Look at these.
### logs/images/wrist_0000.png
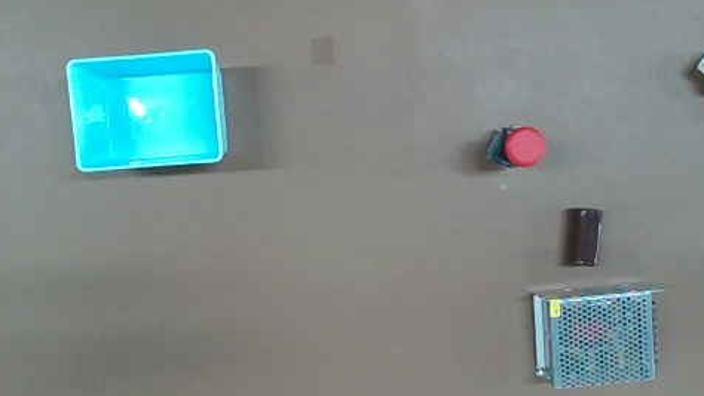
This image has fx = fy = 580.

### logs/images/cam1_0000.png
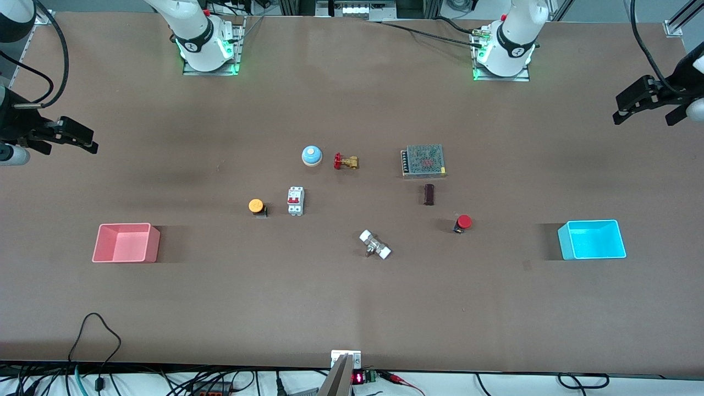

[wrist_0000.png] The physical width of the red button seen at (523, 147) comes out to 3.8 centimetres.
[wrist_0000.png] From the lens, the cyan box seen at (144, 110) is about 61.9 centimetres away.
